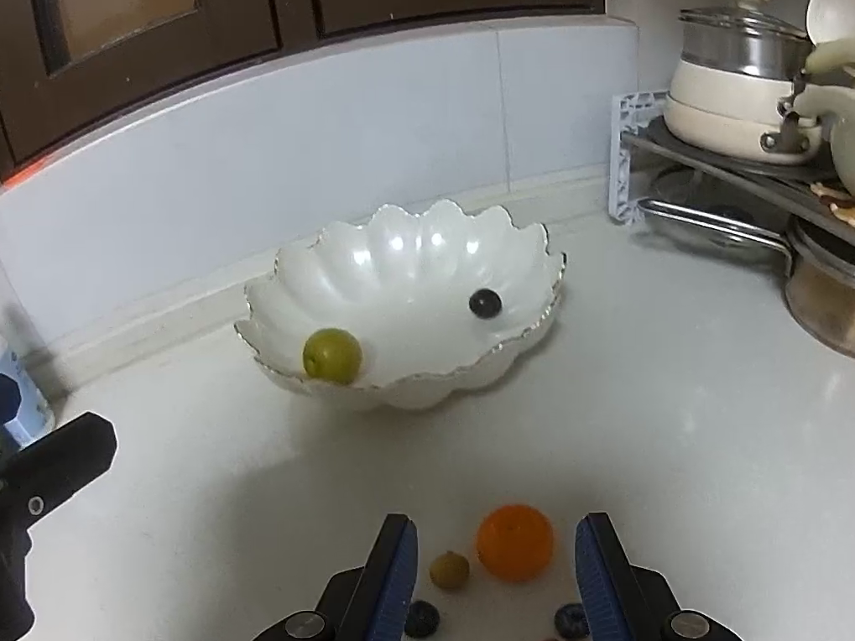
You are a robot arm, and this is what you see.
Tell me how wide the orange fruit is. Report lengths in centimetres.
4.4
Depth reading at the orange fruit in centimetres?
27.7
